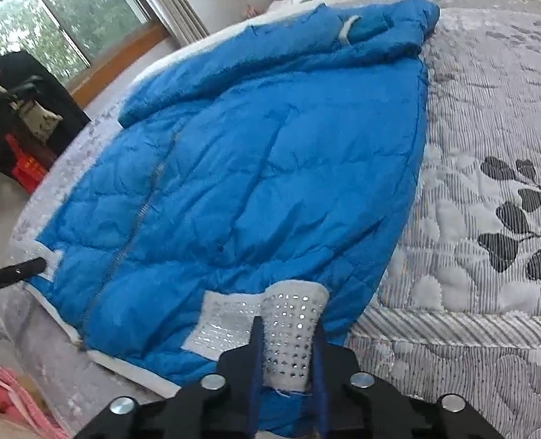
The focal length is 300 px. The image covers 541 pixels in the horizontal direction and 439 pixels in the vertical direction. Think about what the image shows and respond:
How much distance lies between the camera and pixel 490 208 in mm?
135

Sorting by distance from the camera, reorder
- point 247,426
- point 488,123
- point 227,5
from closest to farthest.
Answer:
point 247,426 → point 488,123 → point 227,5

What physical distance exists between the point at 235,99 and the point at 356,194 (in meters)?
0.189

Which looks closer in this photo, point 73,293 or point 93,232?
point 73,293

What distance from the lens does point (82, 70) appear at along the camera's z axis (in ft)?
5.003

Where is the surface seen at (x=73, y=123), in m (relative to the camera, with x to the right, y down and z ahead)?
(-0.965, -0.496, 1.196)

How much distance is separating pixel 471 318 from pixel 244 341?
0.109 meters

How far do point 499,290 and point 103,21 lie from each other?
2.475 m

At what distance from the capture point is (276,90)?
261 millimetres

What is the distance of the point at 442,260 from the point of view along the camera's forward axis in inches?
5.25

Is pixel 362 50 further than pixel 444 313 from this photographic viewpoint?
Yes

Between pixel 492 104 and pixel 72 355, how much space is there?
41.3 cm

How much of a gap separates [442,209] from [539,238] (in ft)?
0.201

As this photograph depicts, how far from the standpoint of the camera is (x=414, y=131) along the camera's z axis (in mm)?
166

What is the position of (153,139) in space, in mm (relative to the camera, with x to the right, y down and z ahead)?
(-137, -95, 324)

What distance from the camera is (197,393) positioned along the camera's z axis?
0.226 ft

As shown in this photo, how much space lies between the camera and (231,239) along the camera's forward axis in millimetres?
172

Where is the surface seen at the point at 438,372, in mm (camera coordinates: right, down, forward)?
(74, 66, 105)

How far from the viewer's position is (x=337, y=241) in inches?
5.48

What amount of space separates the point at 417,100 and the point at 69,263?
0.341m

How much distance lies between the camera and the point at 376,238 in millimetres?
138

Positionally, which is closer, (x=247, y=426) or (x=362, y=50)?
(x=247, y=426)

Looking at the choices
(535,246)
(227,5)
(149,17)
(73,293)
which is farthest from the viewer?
(227,5)
